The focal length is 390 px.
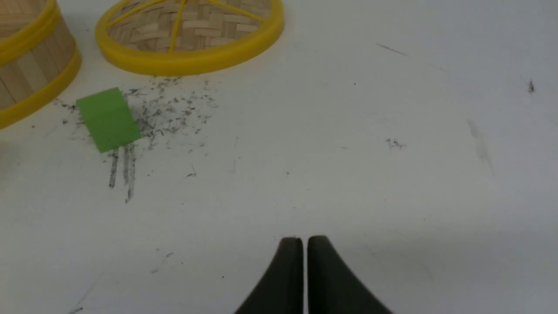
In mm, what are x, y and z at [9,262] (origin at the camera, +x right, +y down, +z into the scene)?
(-171, 65, 251)

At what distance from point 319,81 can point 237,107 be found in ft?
0.286

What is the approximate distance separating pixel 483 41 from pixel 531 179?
0.693 feet

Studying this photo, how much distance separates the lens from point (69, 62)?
16.11 inches

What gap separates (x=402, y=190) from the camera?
0.280 metres

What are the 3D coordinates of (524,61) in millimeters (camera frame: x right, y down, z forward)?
(247, -100, 398)

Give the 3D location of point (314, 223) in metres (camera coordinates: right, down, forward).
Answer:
(0.024, 0.041, 0.263)

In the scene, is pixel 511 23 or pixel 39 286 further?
pixel 511 23

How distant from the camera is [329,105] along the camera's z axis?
35.9cm

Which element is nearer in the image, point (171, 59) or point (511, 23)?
point (171, 59)

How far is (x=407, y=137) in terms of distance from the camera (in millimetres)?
322

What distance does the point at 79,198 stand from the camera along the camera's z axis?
0.950 ft

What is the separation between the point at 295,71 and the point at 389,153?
148 mm

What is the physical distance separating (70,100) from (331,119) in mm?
250

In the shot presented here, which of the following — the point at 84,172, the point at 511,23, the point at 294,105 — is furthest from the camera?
the point at 511,23

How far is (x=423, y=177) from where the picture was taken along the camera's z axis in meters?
0.289

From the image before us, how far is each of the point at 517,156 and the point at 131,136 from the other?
0.305m

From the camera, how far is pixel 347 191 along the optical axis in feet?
0.924

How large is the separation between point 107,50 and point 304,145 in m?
0.253

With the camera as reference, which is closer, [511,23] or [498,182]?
[498,182]

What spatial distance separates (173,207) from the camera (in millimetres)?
279

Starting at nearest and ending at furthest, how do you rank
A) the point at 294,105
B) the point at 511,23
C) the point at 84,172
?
the point at 84,172 < the point at 294,105 < the point at 511,23

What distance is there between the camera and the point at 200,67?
40.8 cm
